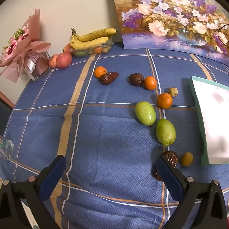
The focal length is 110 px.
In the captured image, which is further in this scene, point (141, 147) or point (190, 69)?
point (190, 69)

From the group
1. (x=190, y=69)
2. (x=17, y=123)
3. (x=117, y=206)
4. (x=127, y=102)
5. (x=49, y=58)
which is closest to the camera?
(x=117, y=206)

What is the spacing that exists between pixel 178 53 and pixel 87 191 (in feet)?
1.804

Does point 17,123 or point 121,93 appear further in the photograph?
point 17,123

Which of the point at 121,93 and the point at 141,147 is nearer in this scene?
the point at 141,147

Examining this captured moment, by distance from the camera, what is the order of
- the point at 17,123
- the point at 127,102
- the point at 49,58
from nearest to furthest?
the point at 127,102, the point at 17,123, the point at 49,58

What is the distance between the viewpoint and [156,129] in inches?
7.48

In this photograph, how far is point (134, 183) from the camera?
0.536 ft

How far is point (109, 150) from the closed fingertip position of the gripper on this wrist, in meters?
0.082

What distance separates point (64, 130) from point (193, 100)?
33.8 centimetres

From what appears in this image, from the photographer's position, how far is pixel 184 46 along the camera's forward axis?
1.065ft

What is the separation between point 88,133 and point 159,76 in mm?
245

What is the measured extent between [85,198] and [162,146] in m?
0.183

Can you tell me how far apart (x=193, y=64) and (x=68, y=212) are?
572mm

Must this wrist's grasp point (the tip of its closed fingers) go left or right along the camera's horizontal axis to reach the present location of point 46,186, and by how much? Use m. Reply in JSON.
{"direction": "left", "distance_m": 0.045}

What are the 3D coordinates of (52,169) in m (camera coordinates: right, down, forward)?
(-0.051, 0.044, 0.070)

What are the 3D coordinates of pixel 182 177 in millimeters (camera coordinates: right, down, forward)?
(55, 48, 62)

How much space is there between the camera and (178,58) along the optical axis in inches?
12.62

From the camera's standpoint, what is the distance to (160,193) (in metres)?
0.143

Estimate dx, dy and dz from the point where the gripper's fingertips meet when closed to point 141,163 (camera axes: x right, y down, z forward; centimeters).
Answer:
(5.6, 4.4, 5.5)

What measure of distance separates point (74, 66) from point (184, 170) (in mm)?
487

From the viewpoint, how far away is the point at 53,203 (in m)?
0.151

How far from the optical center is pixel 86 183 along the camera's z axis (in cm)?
17.5

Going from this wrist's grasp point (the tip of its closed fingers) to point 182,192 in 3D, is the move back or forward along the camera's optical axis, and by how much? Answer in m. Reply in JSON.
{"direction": "back", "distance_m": 0.076}

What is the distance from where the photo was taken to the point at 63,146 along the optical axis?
22.5 cm

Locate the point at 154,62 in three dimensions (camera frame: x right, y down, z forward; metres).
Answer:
(0.133, -0.176, 0.317)

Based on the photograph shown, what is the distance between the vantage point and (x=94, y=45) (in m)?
0.367
